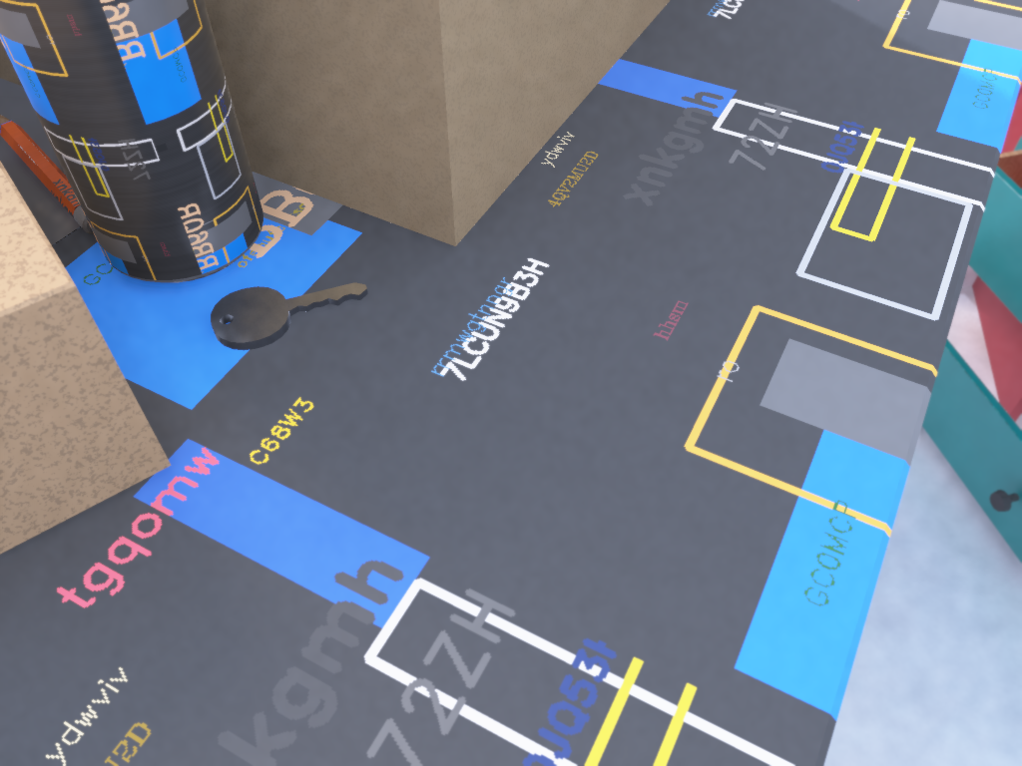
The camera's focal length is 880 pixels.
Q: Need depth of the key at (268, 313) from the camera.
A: Roughly 269 millimetres
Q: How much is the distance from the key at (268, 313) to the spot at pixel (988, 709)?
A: Roughly 1045 millimetres
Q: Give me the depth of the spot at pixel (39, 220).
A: Roughly 302 millimetres
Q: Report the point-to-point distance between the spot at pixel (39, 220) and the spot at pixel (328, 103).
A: Roughly 114 millimetres
